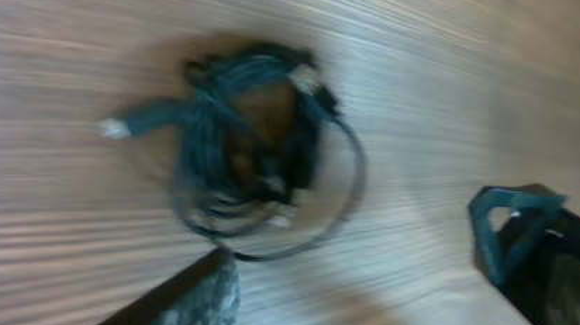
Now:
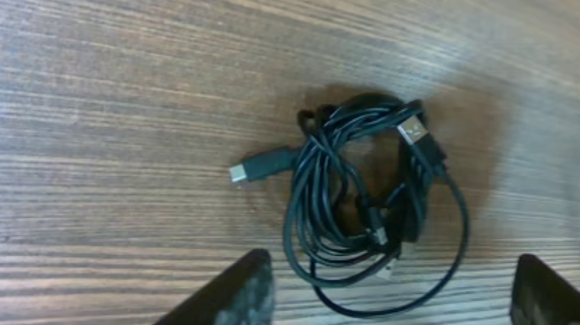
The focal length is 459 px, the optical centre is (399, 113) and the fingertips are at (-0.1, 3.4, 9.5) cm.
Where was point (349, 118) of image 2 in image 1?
[237, 67]
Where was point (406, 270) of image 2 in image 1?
[300, 216]
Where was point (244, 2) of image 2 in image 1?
out of view
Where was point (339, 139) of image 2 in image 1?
[228, 90]
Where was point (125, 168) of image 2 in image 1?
out of view
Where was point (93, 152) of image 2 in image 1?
out of view
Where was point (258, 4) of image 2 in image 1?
out of view
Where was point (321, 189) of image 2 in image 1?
[213, 142]
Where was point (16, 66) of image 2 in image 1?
out of view
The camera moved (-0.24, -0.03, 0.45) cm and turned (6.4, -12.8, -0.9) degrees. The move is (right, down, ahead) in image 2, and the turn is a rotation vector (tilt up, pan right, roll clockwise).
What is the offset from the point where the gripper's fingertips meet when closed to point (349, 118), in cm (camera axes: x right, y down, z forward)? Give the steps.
Match in image 1: (237, 67)
Lens distortion: small
With the camera's turn undone = (237, 67) rotated by (-6.4, 12.8, 0.9) degrees = (346, 118)
Parallax in x = 346 - 349 = -3 px, too small to triangulate
Estimated depth ≈ 24.1 cm
Right of the camera = (x - centre x) · depth / focal length = (349 - 399) · 24.1 / 459 = -2.6 cm
Down from the camera = (y - centre y) · depth / focal length = (118 - 113) · 24.1 / 459 = 0.3 cm
From the fingertips = (right, down, depth) - fingertips = (-2.6, 0.3, 24.1) - (-0.1, 3.4, 9.5) = (-2.5, -3.1, 14.6) cm
Is that point where the fingertips would close? no
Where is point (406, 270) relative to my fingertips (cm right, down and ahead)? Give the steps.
Match in image 1: (300, 216)
Lens distortion: small
With the camera's turn undone = (300, 216) rotated by (-6.4, 12.8, 0.9) degrees = (401, 268)
Parallax in x = 401 - 406 = -5 px, too small to triangulate
Estimated depth ≈ 29.9 cm
Right of the camera = (x - centre x) · depth / focal length = (406 - 399) · 29.9 / 459 = 0.5 cm
Down from the camera = (y - centre y) · depth / focal length = (270 - 113) · 29.9 / 459 = 10.2 cm
From the fingertips = (right, down, depth) - fingertips = (0.5, 10.2, 29.9) - (-0.1, 3.4, 9.5) = (0.6, 6.8, 20.4) cm
Is that point where the fingertips would close? no
